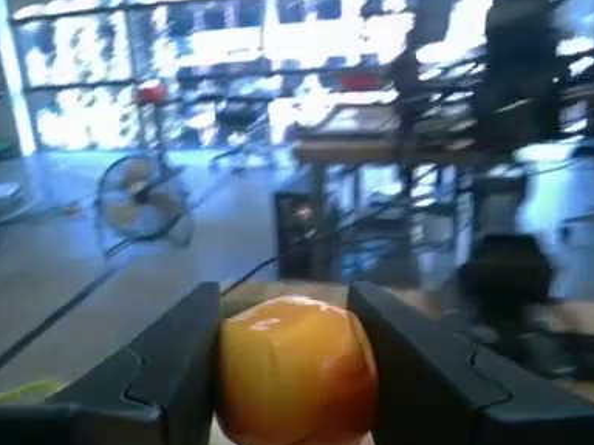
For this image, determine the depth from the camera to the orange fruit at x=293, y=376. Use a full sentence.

In camera coordinates, the orange fruit at x=293, y=376 has a depth of 80 millimetres.

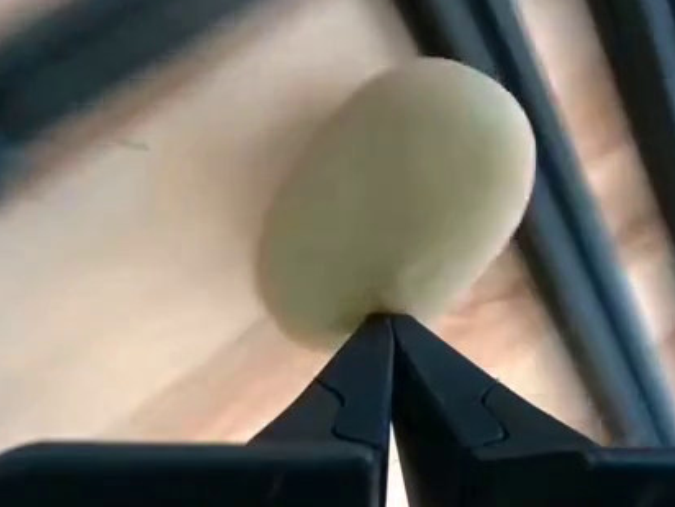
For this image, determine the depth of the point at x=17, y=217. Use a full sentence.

In camera coordinates, the point at x=17, y=217 has a depth of 131 millimetres.

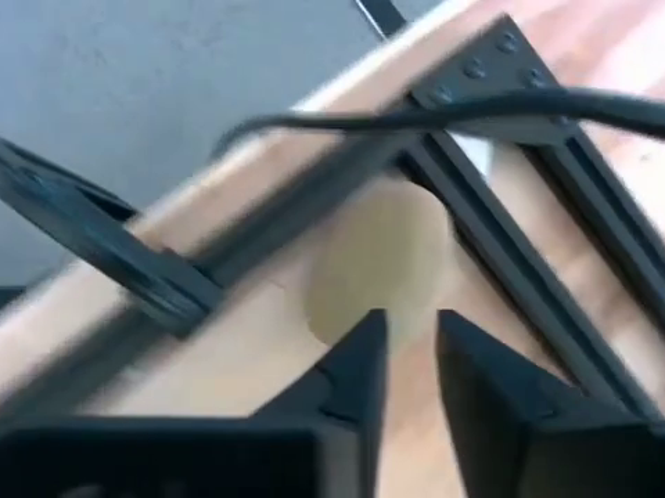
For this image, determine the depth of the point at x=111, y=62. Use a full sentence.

In camera coordinates, the point at x=111, y=62 has a depth of 978 millimetres.

